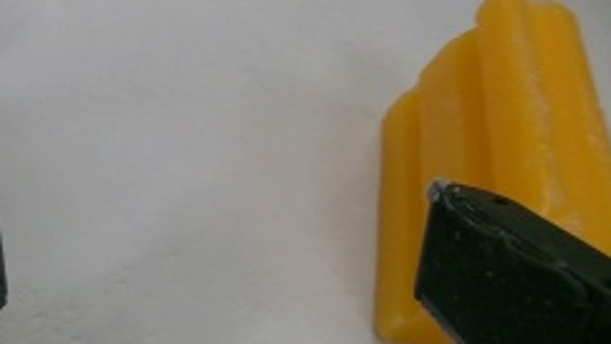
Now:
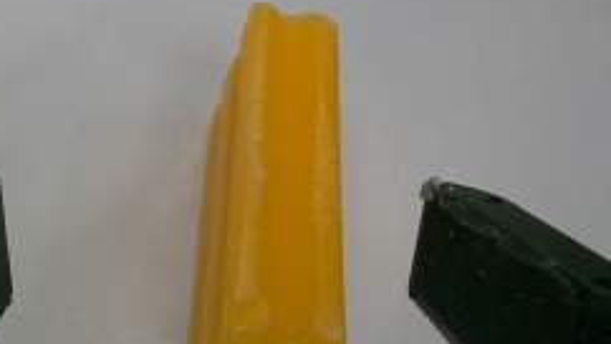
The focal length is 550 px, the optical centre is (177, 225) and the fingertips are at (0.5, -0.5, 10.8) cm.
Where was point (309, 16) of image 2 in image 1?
[549, 3]
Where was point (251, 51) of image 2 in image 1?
[503, 23]
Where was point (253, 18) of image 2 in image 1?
out of view
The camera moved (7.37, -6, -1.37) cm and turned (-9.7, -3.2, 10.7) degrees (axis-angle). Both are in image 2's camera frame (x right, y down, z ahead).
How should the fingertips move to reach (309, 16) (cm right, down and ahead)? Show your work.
In image 1: (549, 3)
Lens distortion: small
Corrected for the turn = (549, 3) rotated by (9.7, 3.2, -10.7) degrees = (573, -208)
Disparity in x = 573 - 309 = 264 px
Pixels from centre = 573 - 177 = 396 px
Depth = (focal length * move right - pixels from centre * move ahead) / disparity = (550 * 7.37 - 396 * (-1.37)) / 264 = (4053.5 - (-542.52)) / 264 = 4596.02 / 264 = 17.4 cm
Right of the camera = (x - centre x) * depth / focal length = (309 - 177) * 17.4 / 550 = 4.2 cm
Down from the camera = (y - centre y) * depth / focal length = (16 - 225) * 17.4 / 550 = -6.6 cm
From the fingertips = (right, down, depth) - fingertips = (4.2, -6.6, 17.4) - (0.5, -0.5, 10.8) = (3.7, -6.1, 6.6) cm
Between the fingers? no
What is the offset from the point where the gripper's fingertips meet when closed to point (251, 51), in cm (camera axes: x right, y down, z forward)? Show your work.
In image 1: (503, 23)
Lens distortion: small
Corrected for the turn = (503, 23) rotated by (9.7, 3.2, -10.7) degrees = (521, -171)
Disparity in x = 521 - 251 = 270 px
Pixels from centre = 521 - 177 = 344 px
Depth = (focal length * move right - pixels from centre * move ahead) / disparity = (550 * 7.37 - 344 * (-1.37)) / 270 = (4053.5 - (-471.28)) / 270 = 4524.78 / 270 = 16.8 cm
Right of the camera = (x - centre x) * depth / focal length = (251 - 177) * 16.8 / 550 = 2.3 cm
Down from the camera = (y - centre y) * depth / focal length = (51 - 225) * 16.8 / 550 = -5.3 cm
From the fingertips = (right, down, depth) - fingertips = (2.3, -5.3, 16.8) - (0.5, -0.5, 10.8) = (1.8, -4.8, 6.0) cm
Between the fingers? no
